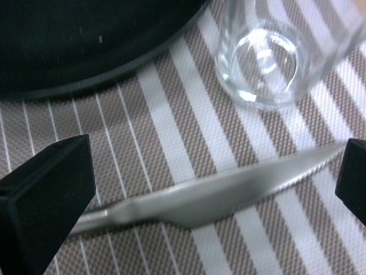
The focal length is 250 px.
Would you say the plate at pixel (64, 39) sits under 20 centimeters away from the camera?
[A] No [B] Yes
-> [B]
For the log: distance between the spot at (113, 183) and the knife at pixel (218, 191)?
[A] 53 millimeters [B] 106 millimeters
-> [A]
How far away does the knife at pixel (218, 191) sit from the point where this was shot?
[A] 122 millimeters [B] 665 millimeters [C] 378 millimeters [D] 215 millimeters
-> [A]
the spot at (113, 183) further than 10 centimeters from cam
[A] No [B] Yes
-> [B]
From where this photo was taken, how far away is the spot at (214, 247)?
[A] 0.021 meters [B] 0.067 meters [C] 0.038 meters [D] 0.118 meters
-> [D]
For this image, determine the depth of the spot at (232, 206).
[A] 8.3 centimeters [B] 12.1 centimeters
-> [B]
